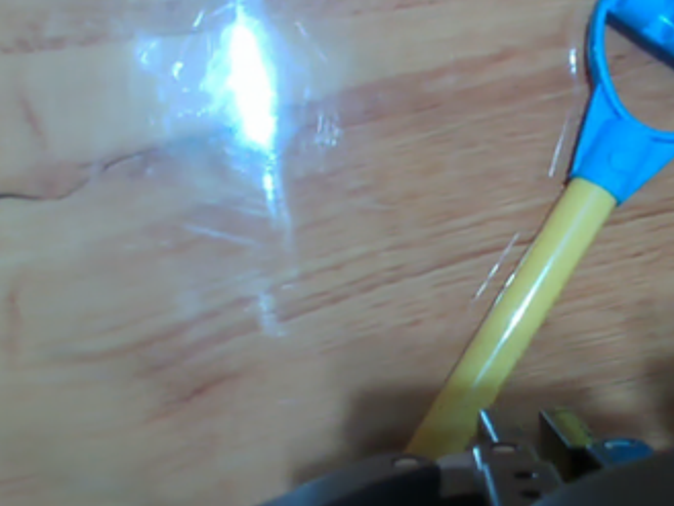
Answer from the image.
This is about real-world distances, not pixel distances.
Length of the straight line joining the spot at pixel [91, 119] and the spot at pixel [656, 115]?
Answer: Around 222 millimeters
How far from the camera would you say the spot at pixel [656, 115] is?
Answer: Around 368 millimeters
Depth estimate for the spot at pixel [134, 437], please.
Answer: Around 362 millimeters
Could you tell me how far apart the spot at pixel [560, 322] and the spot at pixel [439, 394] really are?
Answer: Around 58 millimeters
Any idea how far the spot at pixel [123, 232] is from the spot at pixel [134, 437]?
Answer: Around 79 millimeters
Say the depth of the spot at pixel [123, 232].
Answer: Around 359 millimeters
